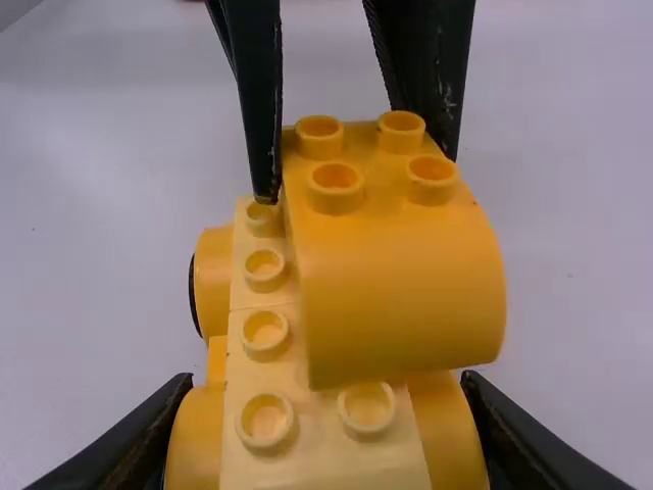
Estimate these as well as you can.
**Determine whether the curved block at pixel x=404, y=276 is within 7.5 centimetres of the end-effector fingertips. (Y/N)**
Y

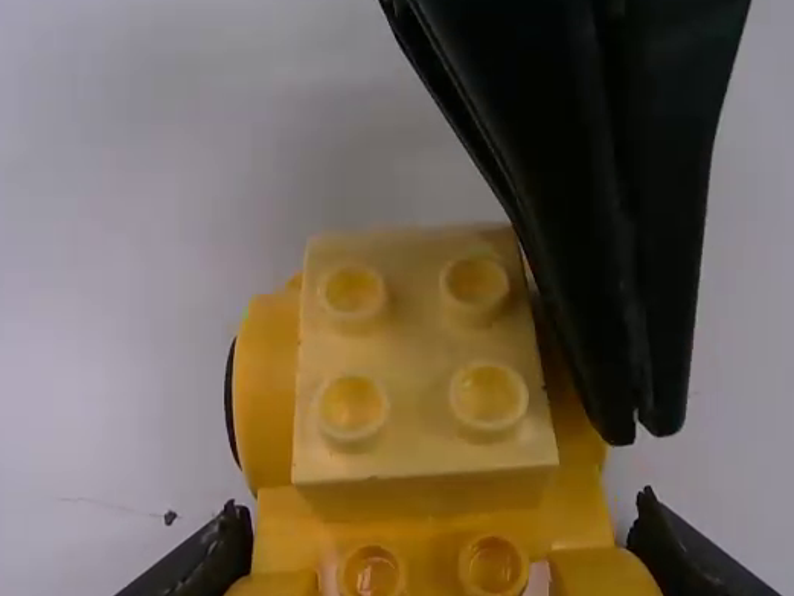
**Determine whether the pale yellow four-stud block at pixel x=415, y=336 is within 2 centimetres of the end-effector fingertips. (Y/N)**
N

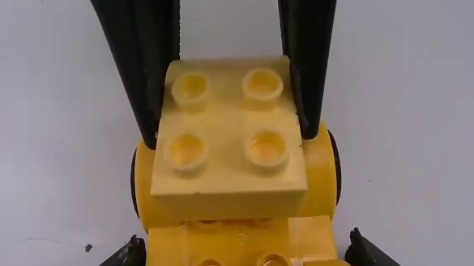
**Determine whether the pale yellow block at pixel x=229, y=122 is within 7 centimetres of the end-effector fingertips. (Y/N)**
Y

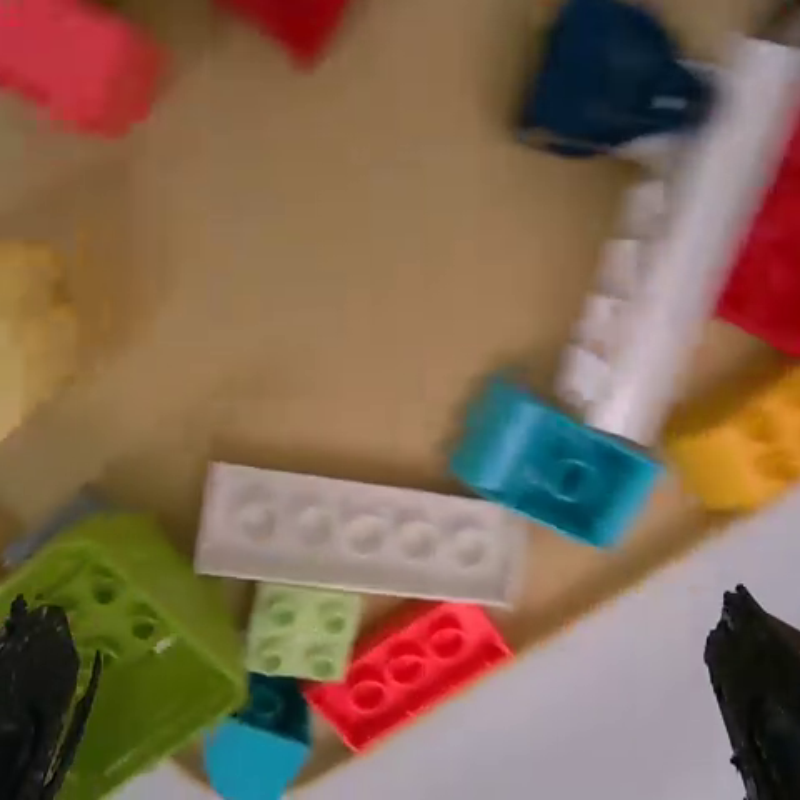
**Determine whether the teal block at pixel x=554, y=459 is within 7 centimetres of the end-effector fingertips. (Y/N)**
N

